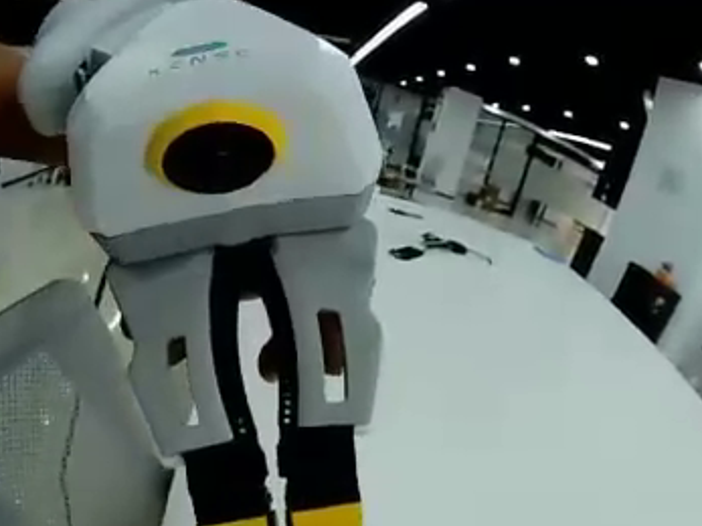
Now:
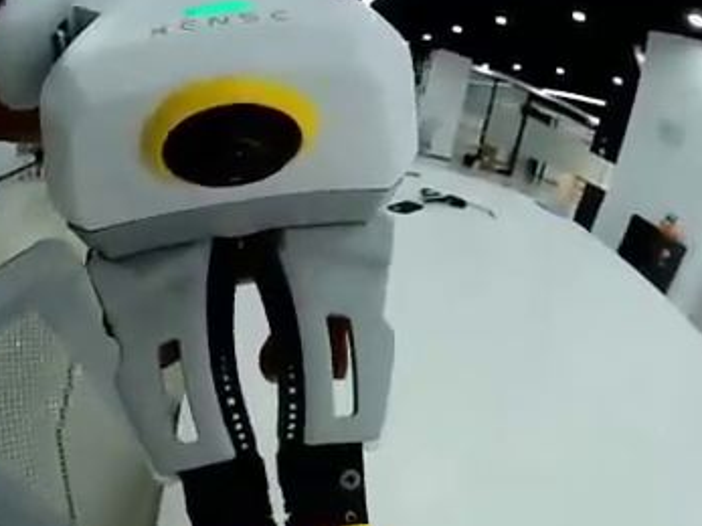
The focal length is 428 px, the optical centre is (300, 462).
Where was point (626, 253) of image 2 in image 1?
[619, 302]
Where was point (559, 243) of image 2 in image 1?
[554, 289]
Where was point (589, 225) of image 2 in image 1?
[585, 272]
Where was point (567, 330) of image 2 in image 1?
[554, 383]
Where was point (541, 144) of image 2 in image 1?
[543, 186]
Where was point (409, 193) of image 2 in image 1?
[411, 237]
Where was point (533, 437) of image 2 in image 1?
[510, 491]
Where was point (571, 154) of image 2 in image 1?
[573, 198]
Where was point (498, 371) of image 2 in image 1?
[482, 424]
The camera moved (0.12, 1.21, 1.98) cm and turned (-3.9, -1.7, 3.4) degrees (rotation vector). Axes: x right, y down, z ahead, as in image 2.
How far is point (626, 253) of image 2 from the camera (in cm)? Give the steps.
Same point in image 1: (619, 302)
Lens distortion: too large to triangulate
Depth: about 173.3 cm
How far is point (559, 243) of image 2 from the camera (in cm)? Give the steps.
Same point in image 1: (554, 289)
Lens distortion: too large to triangulate
Depth: about 86.2 cm
